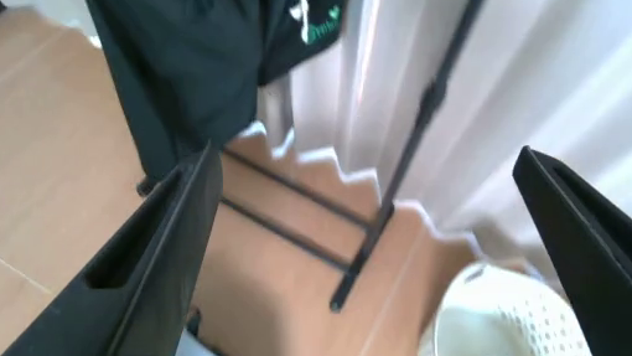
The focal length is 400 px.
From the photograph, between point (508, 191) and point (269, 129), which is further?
point (269, 129)

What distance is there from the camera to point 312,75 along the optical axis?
1087 mm

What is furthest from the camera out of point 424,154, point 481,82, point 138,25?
point 424,154

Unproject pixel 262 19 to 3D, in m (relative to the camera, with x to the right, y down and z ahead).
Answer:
(-0.081, -0.241, 0.617)

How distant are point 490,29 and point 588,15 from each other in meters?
0.163

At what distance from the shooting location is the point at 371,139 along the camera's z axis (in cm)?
122.7

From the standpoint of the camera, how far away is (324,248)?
1334 millimetres

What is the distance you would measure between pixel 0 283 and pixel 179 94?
3.258ft

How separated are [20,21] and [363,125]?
159.2cm

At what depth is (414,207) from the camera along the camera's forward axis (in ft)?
4.643

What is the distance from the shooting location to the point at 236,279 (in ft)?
4.211

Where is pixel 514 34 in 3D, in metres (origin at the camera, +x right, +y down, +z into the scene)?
(0.364, -0.263, 0.710)

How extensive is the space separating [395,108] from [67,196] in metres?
1.124

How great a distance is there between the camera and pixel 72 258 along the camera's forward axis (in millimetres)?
1293

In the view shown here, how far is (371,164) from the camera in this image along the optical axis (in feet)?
4.510

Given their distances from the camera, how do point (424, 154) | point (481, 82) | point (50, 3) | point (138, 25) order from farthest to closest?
1. point (50, 3)
2. point (424, 154)
3. point (481, 82)
4. point (138, 25)

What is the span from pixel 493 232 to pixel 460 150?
1.122 ft

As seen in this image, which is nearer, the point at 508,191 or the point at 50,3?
the point at 508,191

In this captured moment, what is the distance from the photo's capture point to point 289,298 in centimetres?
126.1

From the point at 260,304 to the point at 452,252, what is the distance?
66.2 cm

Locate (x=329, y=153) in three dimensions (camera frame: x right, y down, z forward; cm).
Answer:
(5.0, -8.9, 145.7)

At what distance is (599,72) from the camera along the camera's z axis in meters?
0.620

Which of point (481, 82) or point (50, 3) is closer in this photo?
point (481, 82)
